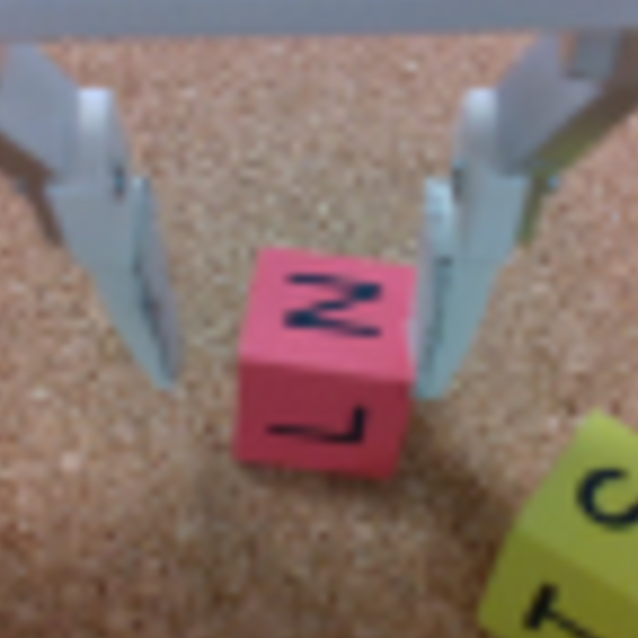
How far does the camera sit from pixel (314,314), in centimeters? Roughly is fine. 18 cm
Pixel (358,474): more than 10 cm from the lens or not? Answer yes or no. yes
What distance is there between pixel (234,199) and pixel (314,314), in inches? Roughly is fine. 4 in
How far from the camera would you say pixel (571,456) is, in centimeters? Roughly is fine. 17 cm
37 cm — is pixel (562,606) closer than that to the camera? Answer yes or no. yes
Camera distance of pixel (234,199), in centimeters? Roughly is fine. 26 cm
